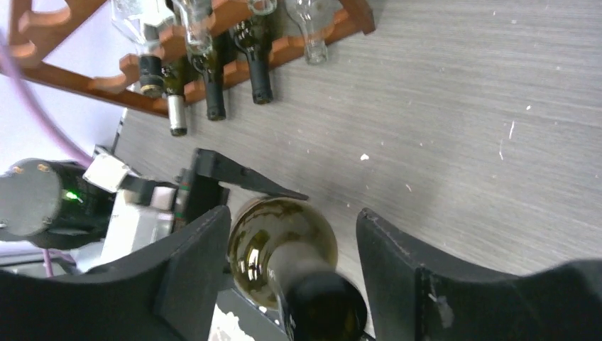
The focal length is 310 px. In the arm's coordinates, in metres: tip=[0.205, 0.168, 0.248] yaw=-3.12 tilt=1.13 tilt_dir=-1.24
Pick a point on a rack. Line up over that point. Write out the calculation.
Rack: at (40, 28)
Where the gripper would land: (408, 219)
Gap right in the image ≈ -0.320 m
Gap up in the image ≈ 0.208 m
Image right, in the arm's axes = (cos(yaw), sin(yaw)) = (cos(-3.12), sin(-3.12)) = (-1.000, -0.022)
Image up, in the arm's axes = (-sin(yaw), cos(yaw)) = (0.022, -1.000)
Move = gap right × image right + gap up × image up = -0.320 × (-1.000, -0.022) + 0.208 × (0.022, -1.000) = (0.325, -0.201) m
Target = tip + move = (0.205, 0.168) + (0.325, -0.201) = (0.530, -0.033) m
Length of the move = √(0.325² + (-0.201)²) = 0.382 m
Already lined up (within 0.02 m)? 0.382 ≥ 0.02, so no
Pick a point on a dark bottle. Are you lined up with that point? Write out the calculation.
Dark bottle: at (251, 33)
Where the gripper would land: (408, 219)
Gap right in the image ≈ -0.184 m
Gap up in the image ≈ 0.262 m
Image right, in the arm's axes = (cos(yaw), sin(yaw)) = (cos(-3.12), sin(-3.12)) = (-1.000, -0.022)
Image up, in the arm's axes = (-sin(yaw), cos(yaw)) = (0.022, -1.000)
Move = gap right × image right + gap up × image up = -0.184 × (-1.000, -0.022) + 0.262 × (0.022, -1.000) = (0.190, -0.258) m
Target = tip + move = (0.205, 0.168) + (0.190, -0.258) = (0.395, -0.090) m
Length of the move = √(0.190² + (-0.258)²) = 0.320 m
Lined up (within 0.02 m)? 0.320 ≥ 0.02, so no
